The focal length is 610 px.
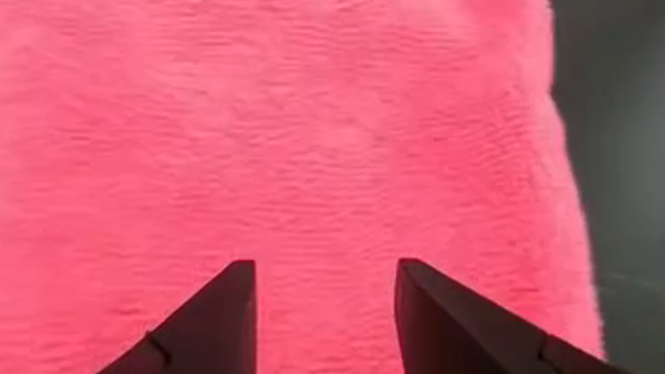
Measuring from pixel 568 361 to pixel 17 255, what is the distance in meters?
0.107

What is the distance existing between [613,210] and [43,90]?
16.3cm

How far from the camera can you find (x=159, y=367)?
0.065m

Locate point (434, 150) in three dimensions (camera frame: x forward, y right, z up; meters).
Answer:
(0.162, 0.026, 0.010)

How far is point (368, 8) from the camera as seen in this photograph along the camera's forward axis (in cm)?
17.2

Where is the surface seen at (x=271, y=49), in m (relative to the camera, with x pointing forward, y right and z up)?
(0.158, -0.016, 0.036)

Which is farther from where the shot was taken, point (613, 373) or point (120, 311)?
point (120, 311)

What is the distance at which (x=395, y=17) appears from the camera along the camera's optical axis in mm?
173

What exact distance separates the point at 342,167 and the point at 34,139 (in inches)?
2.88

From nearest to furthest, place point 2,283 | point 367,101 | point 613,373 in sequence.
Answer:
point 613,373 → point 2,283 → point 367,101

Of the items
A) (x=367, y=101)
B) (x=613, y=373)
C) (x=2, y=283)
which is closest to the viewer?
(x=613, y=373)

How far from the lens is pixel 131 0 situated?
0.494ft

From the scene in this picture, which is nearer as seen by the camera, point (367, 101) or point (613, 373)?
point (613, 373)

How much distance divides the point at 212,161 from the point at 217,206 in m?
0.011

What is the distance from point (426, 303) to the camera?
9.0 centimetres

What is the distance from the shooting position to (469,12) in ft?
0.597

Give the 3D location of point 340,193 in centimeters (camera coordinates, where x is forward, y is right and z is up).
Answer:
(14.9, 0.2, -0.2)

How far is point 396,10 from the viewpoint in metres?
0.174

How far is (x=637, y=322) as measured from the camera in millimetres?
177

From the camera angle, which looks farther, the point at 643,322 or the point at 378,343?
the point at 643,322

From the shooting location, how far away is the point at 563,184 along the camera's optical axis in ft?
0.573

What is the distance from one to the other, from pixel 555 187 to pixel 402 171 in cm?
4.6

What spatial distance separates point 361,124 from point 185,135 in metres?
0.045
